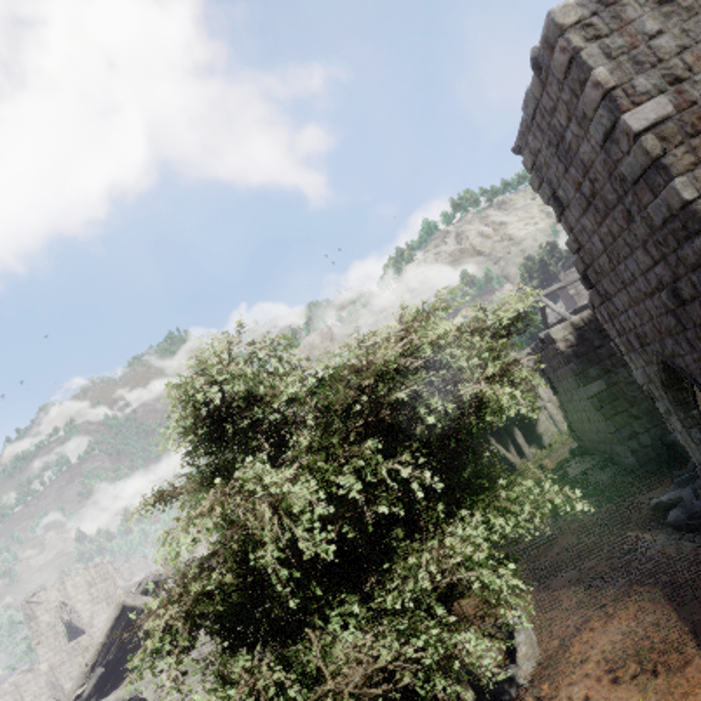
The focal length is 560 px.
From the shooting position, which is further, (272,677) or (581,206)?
(581,206)

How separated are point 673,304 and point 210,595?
8.68 metres

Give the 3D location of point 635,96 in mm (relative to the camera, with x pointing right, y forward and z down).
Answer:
(4307, 8168, -3849)

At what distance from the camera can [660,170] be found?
8068 millimetres

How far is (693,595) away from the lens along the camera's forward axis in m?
10.2

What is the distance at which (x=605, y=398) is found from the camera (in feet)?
58.3

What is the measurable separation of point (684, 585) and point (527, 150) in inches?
363

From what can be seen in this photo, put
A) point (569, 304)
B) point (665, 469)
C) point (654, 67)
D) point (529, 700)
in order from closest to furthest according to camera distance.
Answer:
point (654, 67)
point (529, 700)
point (665, 469)
point (569, 304)

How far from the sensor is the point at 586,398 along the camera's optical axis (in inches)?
719

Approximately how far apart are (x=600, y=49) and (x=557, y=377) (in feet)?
45.6

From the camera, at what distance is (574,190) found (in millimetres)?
11016

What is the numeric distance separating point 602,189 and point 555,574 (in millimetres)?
9496

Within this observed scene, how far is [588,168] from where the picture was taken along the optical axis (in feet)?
32.8

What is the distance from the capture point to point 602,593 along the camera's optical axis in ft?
38.2

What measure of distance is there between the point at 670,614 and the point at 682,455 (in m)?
7.86

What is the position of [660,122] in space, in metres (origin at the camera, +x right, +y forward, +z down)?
(4.59, 8.04, -3.39)

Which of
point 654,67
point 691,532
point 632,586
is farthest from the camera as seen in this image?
point 691,532

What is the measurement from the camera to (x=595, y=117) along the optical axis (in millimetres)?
8765

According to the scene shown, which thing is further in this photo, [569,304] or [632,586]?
[569,304]

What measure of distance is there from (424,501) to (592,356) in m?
12.6

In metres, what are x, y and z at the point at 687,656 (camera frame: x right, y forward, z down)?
(5.30, 8.89, 4.77)

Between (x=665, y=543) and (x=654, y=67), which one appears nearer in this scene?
(x=654, y=67)

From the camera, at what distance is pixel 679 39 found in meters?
8.18
